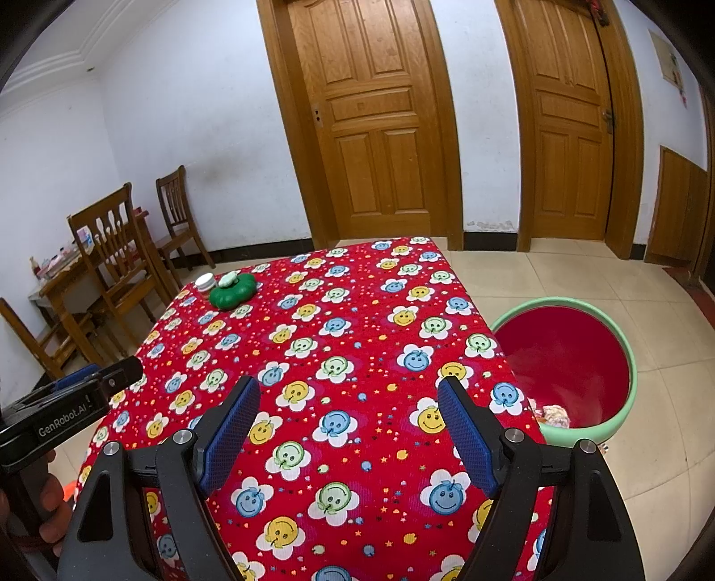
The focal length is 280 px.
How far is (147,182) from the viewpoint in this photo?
1797mm

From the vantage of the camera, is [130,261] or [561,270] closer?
[130,261]

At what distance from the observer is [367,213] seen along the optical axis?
5.994ft

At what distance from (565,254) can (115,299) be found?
2.603m

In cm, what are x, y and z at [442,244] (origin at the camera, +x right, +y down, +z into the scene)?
(58.6, -39.4, 167.8)

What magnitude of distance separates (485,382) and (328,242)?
1752 mm

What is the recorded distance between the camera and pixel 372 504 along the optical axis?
0.168m

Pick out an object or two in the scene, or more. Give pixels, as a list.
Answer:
- bin (626,353)

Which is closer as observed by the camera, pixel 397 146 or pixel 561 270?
pixel 561 270

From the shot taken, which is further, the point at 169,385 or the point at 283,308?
the point at 283,308

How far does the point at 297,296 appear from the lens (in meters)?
0.425

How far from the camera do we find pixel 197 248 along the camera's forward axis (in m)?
2.080

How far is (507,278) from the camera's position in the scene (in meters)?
1.291

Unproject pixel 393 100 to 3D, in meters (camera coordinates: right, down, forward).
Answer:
(0.252, -1.232, 1.306)

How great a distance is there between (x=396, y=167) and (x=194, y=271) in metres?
1.837

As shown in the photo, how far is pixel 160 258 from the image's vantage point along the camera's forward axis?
1379mm

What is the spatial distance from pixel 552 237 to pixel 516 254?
452 millimetres

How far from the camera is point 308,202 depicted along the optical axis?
1666 millimetres
